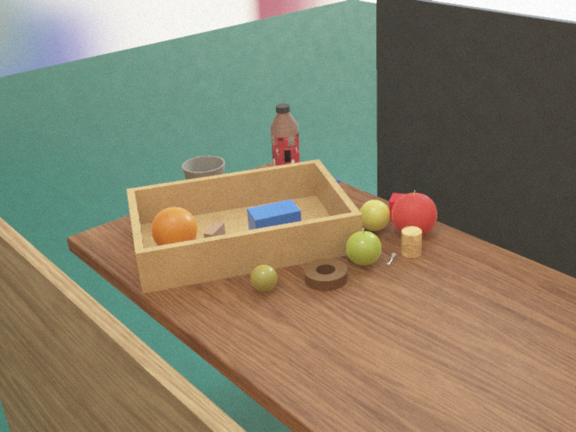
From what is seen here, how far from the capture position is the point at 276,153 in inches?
61.44

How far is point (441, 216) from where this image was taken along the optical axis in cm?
178.2

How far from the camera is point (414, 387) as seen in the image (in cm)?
94.1

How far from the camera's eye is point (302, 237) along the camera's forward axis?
3.987 feet

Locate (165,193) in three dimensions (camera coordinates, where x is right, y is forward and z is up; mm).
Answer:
(-233, 1387, 43)

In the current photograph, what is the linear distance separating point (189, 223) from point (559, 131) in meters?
0.77

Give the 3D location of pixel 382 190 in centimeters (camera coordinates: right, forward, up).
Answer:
(25.3, 192.2, 6.8)

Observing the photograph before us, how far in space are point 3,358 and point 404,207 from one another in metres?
0.74

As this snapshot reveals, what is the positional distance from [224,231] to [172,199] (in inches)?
5.28

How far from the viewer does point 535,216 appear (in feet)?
5.12

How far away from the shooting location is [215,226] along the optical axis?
132.1cm

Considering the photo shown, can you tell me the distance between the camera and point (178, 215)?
125.9 cm

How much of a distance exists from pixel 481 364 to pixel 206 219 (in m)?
0.64

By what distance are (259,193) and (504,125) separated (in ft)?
1.82

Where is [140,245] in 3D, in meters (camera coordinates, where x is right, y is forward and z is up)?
(-0.239, 1.176, -0.048)

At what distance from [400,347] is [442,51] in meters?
0.83

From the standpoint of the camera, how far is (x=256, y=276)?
1.15 meters

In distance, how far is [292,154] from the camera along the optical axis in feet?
5.11
